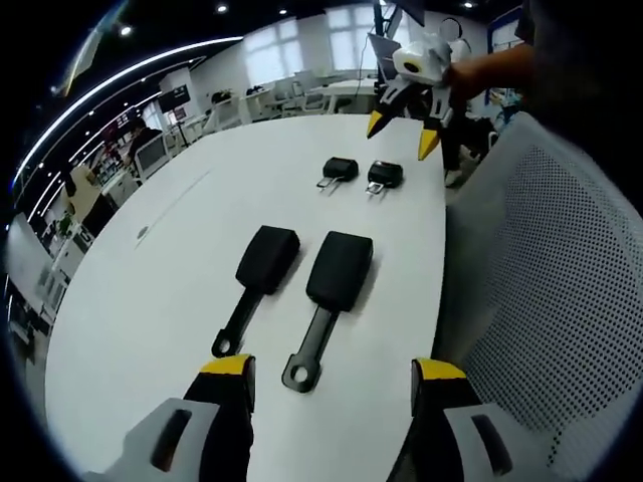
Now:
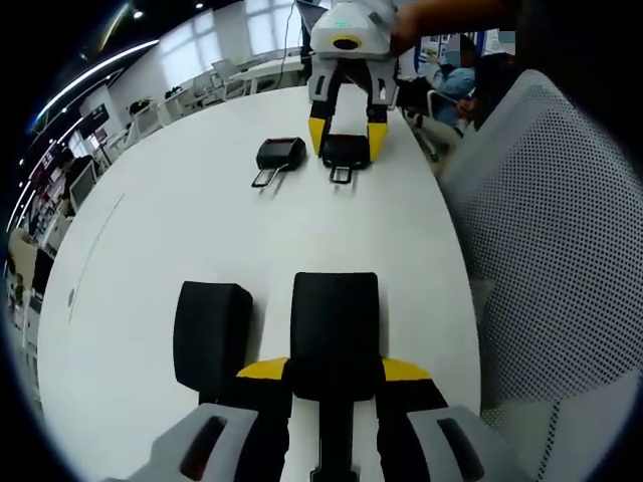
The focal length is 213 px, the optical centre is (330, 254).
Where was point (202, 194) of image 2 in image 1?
[279, 184]
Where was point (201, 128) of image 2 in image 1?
[282, 135]
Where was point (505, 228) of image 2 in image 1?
[480, 236]
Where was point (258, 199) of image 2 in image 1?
[318, 195]
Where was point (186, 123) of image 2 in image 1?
[265, 126]
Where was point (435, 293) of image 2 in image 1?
[416, 271]
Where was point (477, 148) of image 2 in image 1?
[477, 179]
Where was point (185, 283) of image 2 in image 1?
[262, 226]
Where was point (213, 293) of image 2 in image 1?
[278, 234]
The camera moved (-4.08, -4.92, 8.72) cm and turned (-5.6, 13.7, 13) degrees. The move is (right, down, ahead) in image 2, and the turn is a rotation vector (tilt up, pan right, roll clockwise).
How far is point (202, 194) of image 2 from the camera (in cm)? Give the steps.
Same point in image 1: (279, 184)
Lens distortion: too large to triangulate
Depth ≈ 21.6 cm
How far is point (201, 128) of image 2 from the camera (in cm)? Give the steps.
Same point in image 1: (282, 135)
Lens distortion: too large to triangulate
Depth ≈ 34.4 cm
